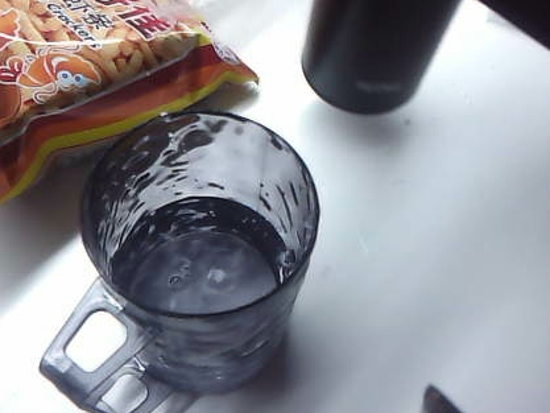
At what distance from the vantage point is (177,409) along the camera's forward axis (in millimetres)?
250

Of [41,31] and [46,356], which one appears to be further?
[41,31]

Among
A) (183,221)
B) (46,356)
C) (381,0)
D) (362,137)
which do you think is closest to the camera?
(46,356)

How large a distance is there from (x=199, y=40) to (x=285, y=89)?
64 millimetres

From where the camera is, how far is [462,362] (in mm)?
273

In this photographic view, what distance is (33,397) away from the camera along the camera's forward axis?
0.813ft

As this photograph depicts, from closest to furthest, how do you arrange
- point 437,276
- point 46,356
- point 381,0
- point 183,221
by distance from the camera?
point 46,356 < point 381,0 < point 183,221 < point 437,276

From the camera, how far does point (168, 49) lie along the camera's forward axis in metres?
0.290

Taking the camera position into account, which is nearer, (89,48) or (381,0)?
(381,0)

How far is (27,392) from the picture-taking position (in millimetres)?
248

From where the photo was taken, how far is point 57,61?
258 millimetres

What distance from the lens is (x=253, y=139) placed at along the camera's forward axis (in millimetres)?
211

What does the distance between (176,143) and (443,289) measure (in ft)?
0.492

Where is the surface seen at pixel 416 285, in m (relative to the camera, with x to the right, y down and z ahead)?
(0.066, 0.037, 0.289)

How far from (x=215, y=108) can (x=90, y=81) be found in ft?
0.277

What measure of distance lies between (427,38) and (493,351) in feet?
0.460

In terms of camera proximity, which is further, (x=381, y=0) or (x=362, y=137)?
(x=362, y=137)

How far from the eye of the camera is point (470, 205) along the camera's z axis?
1.031 feet

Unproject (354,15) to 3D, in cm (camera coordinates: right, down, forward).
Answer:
(3.3, -7.9, 24.5)

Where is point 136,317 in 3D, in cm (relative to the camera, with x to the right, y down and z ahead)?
(-4.1, 3.3, 17.9)

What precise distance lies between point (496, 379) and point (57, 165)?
225 millimetres

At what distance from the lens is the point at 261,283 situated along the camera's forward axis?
10.58 inches

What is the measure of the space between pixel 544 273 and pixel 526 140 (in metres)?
0.080
